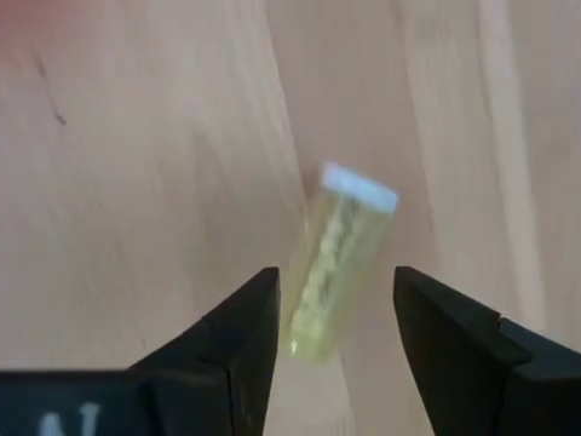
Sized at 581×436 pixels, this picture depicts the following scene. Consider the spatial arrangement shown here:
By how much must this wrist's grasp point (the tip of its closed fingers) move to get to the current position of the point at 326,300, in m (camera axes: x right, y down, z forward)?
(0.001, 0.012, 0.033)

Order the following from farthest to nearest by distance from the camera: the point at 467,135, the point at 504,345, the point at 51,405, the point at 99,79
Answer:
1. the point at 467,135
2. the point at 99,79
3. the point at 504,345
4. the point at 51,405

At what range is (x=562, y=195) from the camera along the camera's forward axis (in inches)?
6.33

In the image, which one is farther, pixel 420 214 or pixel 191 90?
pixel 420 214

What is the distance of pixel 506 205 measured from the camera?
15.6cm

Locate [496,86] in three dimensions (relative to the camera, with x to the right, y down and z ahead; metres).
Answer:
(0.081, -0.051, 0.149)

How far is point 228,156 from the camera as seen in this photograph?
13.3 cm

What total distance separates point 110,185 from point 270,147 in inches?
2.14

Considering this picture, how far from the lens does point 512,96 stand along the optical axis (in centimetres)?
15.1

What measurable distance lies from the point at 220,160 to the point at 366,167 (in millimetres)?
53

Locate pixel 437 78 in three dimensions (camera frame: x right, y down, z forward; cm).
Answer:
(5.5, -5.3, 14.4)

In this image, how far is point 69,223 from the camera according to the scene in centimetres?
12.7

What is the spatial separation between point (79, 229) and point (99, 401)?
10.8 cm

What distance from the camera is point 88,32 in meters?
0.122

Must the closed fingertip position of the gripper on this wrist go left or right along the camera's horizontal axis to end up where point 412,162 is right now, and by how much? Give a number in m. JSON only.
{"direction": "right", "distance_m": 0.034}

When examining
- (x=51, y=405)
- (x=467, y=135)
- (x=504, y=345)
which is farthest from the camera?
(x=467, y=135)

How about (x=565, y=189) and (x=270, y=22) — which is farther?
(x=565, y=189)

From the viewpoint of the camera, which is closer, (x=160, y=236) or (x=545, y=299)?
(x=160, y=236)

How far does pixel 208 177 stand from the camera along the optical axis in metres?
0.133

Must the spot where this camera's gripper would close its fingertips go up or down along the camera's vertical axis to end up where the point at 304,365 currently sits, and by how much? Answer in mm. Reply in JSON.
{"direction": "down", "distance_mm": 37}

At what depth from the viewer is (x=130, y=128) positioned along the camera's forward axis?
0.416 ft

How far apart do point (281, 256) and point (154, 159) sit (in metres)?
0.055

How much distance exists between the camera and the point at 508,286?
161 millimetres

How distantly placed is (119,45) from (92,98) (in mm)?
19

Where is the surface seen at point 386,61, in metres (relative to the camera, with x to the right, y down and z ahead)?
(0.035, -0.057, 0.140)

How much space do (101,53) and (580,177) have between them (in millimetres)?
190

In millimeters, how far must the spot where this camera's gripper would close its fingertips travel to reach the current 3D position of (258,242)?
39
